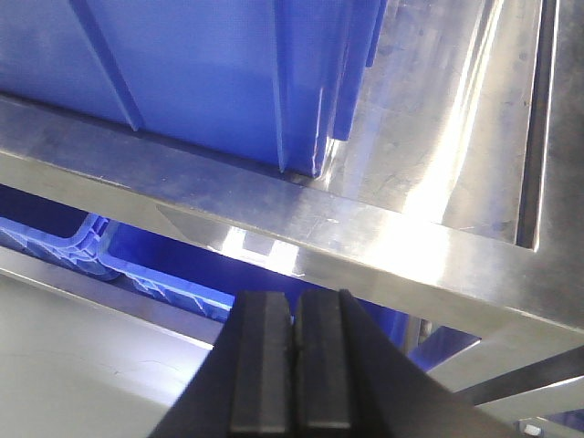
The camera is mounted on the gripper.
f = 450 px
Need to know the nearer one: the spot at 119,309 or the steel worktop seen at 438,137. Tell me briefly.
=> The steel worktop seen at 438,137 is nearer the lens.
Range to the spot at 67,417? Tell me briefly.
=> That's 962 mm.
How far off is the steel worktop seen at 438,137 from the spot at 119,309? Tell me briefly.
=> Roughly 585 mm in a straight line.
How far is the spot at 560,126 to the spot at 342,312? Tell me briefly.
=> I get 255 mm.
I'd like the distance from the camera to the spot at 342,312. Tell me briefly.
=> I'd estimate 103 mm.
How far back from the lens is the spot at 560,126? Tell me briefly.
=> Looks like 288 mm.
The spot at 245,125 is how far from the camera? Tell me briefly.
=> 261 mm from the camera.
